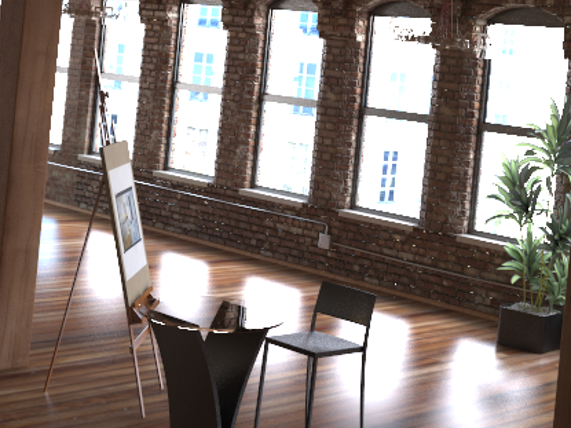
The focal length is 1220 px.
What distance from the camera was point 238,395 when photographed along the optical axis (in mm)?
6129

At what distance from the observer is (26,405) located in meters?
7.48

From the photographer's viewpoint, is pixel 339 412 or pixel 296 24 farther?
pixel 296 24

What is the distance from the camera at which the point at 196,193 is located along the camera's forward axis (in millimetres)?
13853

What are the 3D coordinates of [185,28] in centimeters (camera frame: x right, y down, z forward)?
(-118, -218, 1421)

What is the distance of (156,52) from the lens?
562 inches

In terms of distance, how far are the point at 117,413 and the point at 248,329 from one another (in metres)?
1.93

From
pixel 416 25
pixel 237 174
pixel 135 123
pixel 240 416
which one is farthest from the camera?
pixel 135 123

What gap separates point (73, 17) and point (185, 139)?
3.13 metres

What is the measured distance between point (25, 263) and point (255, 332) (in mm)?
2478

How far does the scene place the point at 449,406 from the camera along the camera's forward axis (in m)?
8.24

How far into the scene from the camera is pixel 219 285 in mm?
11536

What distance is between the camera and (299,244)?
502 inches

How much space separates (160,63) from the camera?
562 inches

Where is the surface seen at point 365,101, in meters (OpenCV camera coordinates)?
(0.81, -1.14, 12.30)

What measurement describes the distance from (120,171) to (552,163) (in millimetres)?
3819

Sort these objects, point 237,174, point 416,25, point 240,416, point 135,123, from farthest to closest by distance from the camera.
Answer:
point 135,123 → point 237,174 → point 416,25 → point 240,416

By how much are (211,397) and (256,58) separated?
7642 millimetres

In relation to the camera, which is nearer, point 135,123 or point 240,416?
point 240,416

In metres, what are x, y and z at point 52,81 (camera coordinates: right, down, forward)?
(-1.53, -0.87, 8.03)

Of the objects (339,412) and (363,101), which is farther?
(363,101)

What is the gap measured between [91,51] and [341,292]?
30.4 ft

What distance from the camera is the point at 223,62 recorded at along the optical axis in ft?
45.1
